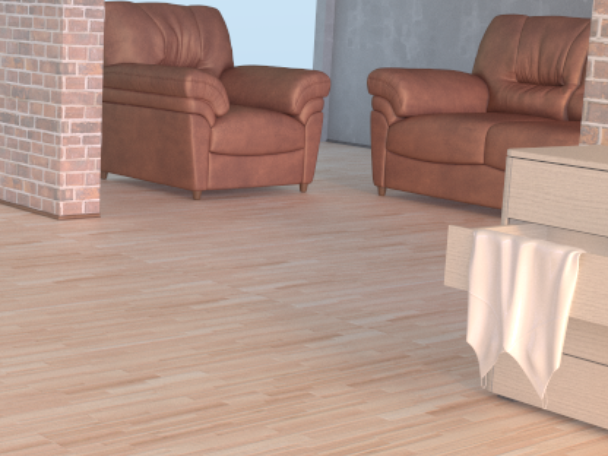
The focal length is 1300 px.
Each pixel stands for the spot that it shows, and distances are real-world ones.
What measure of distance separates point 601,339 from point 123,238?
2.57m

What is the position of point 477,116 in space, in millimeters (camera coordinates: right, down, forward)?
(846, -545, 6386)

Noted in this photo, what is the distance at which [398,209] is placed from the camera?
20.6 feet

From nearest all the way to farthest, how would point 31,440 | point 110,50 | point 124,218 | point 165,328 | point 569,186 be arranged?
point 31,440 < point 569,186 < point 165,328 < point 124,218 < point 110,50

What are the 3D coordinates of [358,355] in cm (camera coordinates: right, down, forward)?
(15, 35, 352)

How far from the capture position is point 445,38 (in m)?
8.60

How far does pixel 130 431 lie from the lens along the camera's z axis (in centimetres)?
277

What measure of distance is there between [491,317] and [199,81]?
3.45 meters

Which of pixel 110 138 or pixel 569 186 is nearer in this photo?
pixel 569 186

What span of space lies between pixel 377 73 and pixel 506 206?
363 centimetres

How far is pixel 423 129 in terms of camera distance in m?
6.43

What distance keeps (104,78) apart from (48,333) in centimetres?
314

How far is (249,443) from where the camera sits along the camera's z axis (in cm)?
274

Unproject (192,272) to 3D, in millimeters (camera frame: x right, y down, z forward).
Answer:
(-390, 156, 4503)

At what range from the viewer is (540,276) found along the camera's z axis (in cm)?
277

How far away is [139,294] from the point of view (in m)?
4.11

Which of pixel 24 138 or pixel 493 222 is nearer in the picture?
pixel 24 138

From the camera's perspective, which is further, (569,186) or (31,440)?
(569,186)

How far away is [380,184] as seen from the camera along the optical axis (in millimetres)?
6696

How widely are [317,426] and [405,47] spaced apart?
20.5ft

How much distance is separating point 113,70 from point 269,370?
11.3 ft

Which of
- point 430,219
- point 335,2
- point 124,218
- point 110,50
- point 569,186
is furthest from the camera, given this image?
point 335,2

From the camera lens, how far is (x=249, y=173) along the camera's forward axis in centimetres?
639
